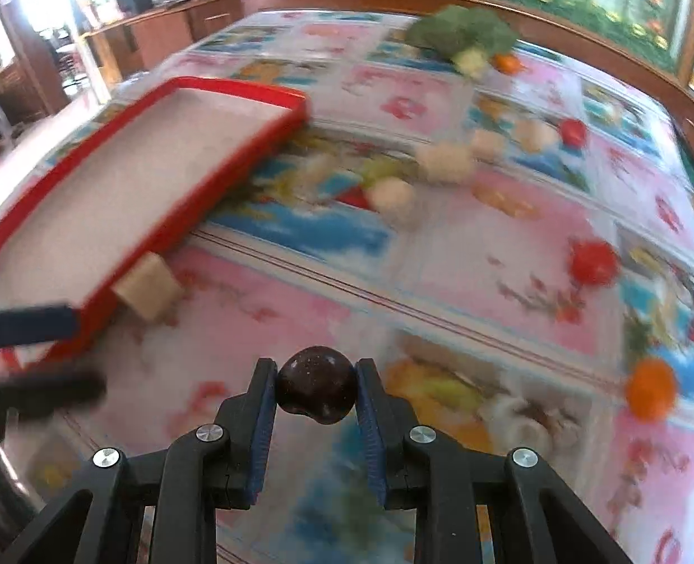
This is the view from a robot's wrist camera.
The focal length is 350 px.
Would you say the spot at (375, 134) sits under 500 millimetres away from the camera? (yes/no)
Yes.

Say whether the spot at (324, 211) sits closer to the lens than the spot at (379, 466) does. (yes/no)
No.

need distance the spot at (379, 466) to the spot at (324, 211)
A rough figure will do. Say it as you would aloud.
One hundred seventy millimetres.

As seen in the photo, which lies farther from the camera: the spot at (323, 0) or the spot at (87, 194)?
The spot at (323, 0).

